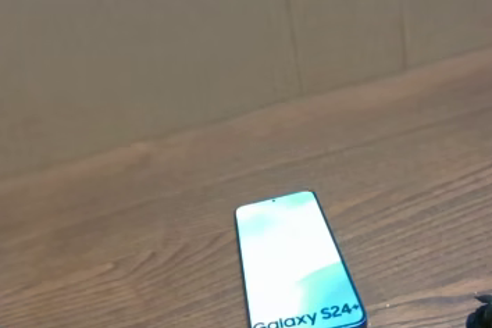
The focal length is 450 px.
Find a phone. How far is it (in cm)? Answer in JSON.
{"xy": [305, 302], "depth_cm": 30.6}
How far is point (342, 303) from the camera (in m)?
0.297
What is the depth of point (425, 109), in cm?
51.3
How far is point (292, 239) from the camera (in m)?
0.364
